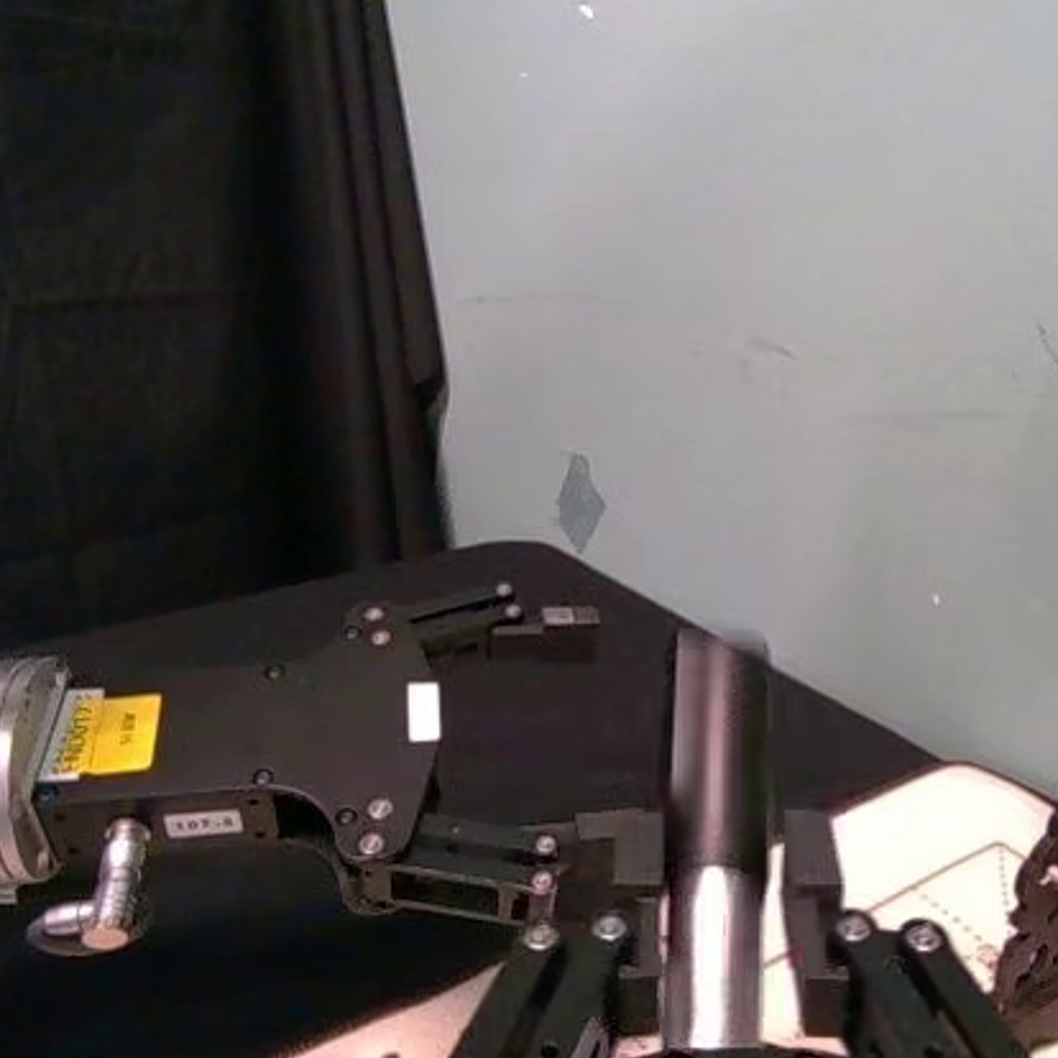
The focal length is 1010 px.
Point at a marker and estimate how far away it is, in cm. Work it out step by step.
Location: (719, 806)
Endpoints: (668, 838), (770, 841)
Size in pixels = √((770 − 668)² + (841 − 838)²) = 102 px
Physical size ≈ 1.6 cm
Distance from the camera = focal length × physical size / size in pixels = 1010 × 1.6 / 102 = 15.8 cm
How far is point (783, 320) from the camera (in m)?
0.529
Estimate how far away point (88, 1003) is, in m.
0.347
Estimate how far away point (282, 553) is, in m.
0.908
